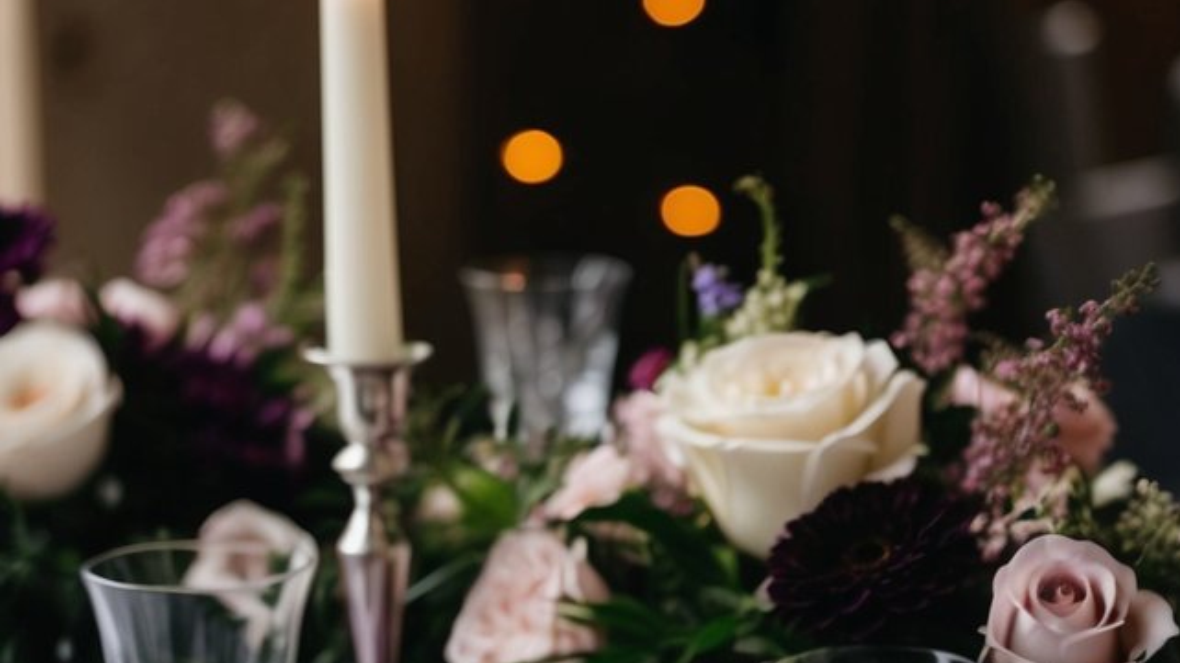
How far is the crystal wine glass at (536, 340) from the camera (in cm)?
163.6
